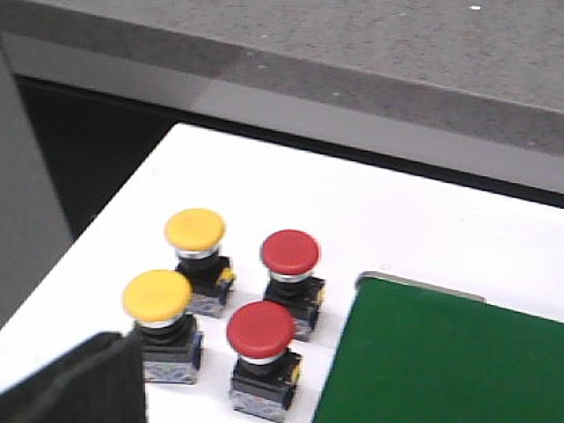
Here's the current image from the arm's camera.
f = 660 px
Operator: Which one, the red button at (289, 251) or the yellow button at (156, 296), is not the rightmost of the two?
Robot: the yellow button
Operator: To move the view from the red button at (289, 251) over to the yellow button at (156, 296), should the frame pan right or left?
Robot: left
